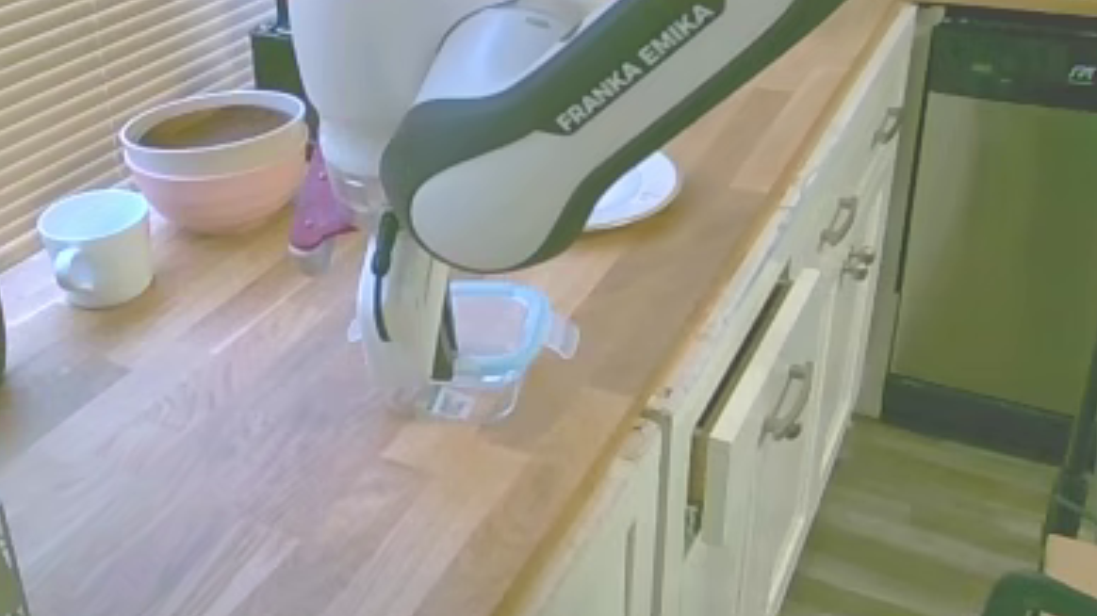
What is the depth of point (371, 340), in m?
0.64
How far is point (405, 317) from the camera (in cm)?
63.2
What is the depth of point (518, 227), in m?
0.51
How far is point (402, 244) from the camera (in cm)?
65.7
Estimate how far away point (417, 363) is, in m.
0.65
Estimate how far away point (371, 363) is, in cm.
65.5
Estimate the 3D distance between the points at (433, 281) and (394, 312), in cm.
7.2
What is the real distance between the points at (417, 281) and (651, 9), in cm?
25.8
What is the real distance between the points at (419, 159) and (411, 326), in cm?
15.9
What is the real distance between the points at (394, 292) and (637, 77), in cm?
22.9
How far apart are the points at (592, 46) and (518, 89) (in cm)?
4.1
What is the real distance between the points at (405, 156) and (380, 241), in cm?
13.2
